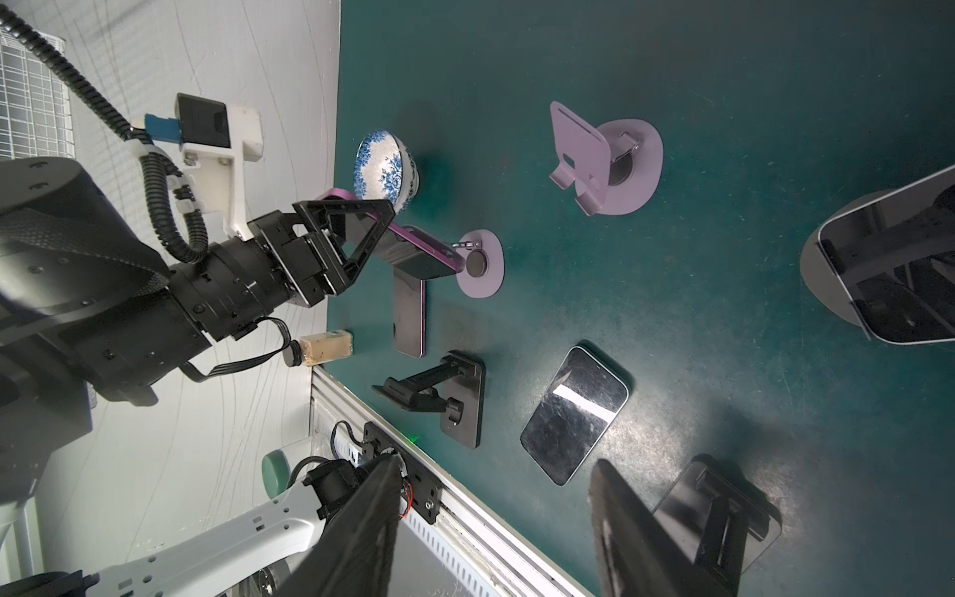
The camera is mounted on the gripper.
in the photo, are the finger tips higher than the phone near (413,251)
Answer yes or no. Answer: no
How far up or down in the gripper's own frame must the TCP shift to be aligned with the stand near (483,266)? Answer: 7.9 cm down
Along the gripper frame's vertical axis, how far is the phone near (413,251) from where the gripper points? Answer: 2.7 cm down
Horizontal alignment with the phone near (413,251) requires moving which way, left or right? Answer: left
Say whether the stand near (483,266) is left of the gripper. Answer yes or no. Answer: yes
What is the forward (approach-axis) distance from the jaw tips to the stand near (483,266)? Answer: 33.7 cm
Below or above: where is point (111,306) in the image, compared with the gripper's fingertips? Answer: above
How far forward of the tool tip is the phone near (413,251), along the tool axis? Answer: 24.7 cm
